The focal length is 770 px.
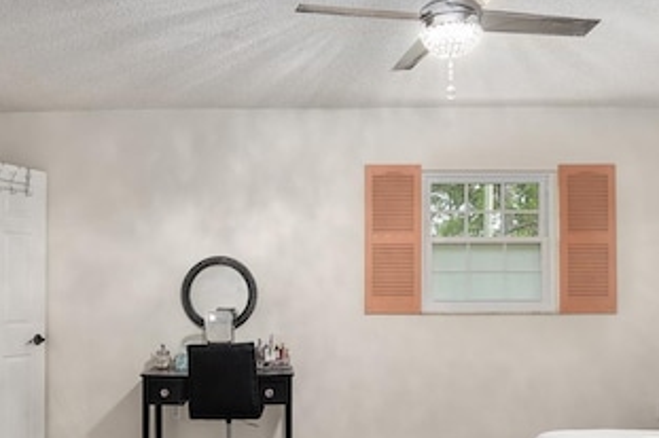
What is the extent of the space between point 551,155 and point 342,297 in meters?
1.72

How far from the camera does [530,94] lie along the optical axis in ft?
16.8

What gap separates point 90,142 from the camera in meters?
5.28

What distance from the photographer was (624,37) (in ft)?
13.3

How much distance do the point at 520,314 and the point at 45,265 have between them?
3.26 m

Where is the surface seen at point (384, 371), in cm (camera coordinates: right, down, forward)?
(37, 104, 520)

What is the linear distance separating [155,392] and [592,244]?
306 centimetres

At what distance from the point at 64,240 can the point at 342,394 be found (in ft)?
7.16

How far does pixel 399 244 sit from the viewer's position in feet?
17.4

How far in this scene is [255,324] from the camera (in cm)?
518

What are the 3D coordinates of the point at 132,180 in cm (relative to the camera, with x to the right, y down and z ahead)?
(-136, -26, 526)

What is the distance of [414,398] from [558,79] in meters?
2.21

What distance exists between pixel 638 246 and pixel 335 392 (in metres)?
2.27

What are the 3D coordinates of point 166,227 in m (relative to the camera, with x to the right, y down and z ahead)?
(-1.12, 0.06, 5.23)

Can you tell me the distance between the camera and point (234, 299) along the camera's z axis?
5201 mm

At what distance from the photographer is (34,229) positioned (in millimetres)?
5059

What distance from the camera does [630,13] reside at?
376 centimetres

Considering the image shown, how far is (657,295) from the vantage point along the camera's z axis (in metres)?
5.38
